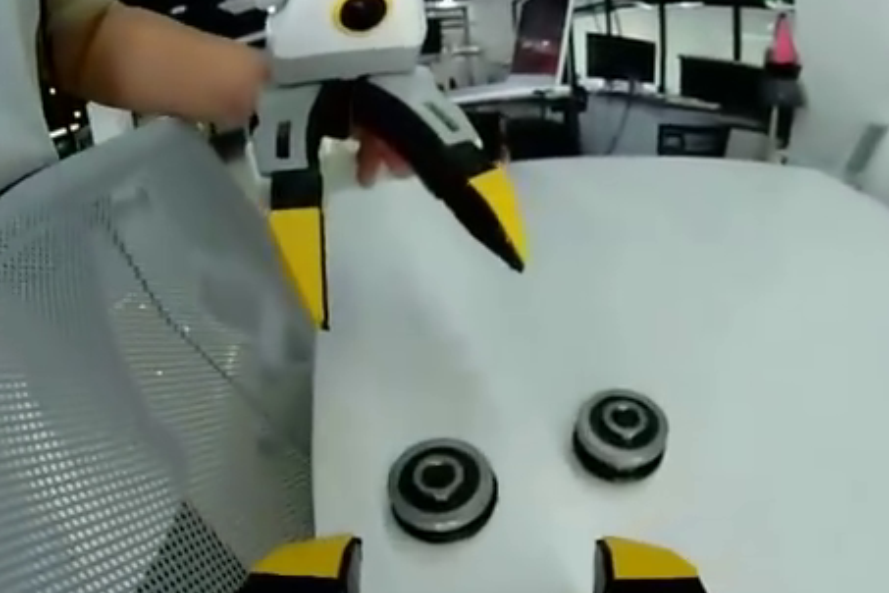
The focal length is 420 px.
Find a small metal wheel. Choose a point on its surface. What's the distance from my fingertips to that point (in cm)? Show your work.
Where the fingertips would meet: pixel (484, 524), depth ≈ 12.5 cm
Small metal wheel: pixel (442, 485), depth ≈ 15.0 cm
Ahead = object depth - fingertip depth = 15.0 - 12.5 = 2.5 cm
Right of the fingertips ≈ -1.5 cm
Down from the fingertips ≈ -0.5 cm
Distance = √(ahead² + right² + down²) = √(2.5² + (-1.5)² + (-0.5)²) = 3.0 cm
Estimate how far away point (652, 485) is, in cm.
16.2
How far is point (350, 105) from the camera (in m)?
0.20
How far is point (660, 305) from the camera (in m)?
0.27
